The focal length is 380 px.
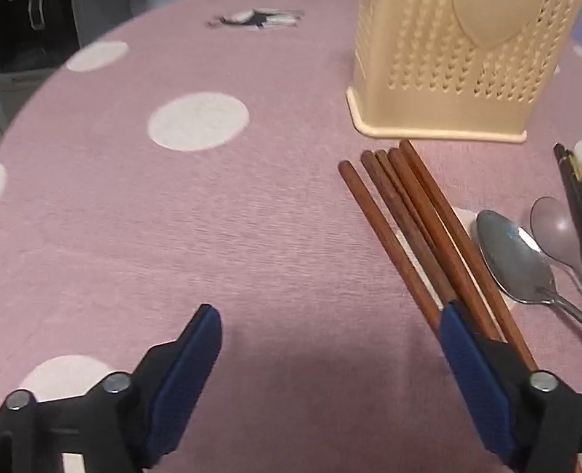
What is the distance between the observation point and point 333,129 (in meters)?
0.236

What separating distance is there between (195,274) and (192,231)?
0.025 metres

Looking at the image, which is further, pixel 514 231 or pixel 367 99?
pixel 367 99

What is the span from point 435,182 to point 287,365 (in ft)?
0.414

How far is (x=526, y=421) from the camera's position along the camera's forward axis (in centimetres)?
6.2

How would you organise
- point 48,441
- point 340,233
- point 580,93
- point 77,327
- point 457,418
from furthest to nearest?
point 580,93 > point 340,233 > point 77,327 > point 457,418 > point 48,441

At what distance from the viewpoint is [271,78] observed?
0.916 feet

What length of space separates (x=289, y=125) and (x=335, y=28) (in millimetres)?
191

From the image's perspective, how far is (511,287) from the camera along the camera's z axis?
15.6 cm

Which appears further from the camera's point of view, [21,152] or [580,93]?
[580,93]

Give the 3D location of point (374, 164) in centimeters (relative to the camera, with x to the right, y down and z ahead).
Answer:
(4.7, -4.1, 20.8)

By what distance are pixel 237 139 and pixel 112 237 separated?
98 millimetres

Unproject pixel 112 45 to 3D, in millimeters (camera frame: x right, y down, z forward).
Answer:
(-202, -203, 342)

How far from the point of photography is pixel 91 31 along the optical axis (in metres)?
0.684

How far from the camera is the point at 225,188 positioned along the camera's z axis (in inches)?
7.99

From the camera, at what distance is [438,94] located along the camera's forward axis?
8.16 inches

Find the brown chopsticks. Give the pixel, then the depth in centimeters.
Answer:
[416,226], 18.3 centimeters

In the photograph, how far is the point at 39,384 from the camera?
0.131 m
